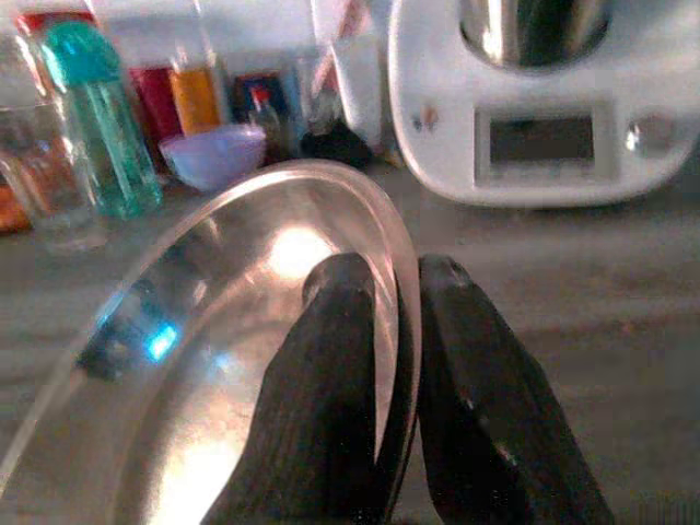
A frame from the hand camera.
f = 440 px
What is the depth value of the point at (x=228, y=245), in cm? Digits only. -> 18.5
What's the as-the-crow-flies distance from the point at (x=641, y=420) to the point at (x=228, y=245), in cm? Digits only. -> 19.1
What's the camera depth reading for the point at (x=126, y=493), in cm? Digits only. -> 15.8
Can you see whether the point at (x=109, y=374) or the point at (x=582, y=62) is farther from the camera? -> point at (x=582, y=62)
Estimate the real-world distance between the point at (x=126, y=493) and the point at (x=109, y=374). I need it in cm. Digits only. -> 4.7
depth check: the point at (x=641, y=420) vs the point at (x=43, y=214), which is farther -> point at (x=43, y=214)
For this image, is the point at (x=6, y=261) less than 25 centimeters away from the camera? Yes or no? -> No.
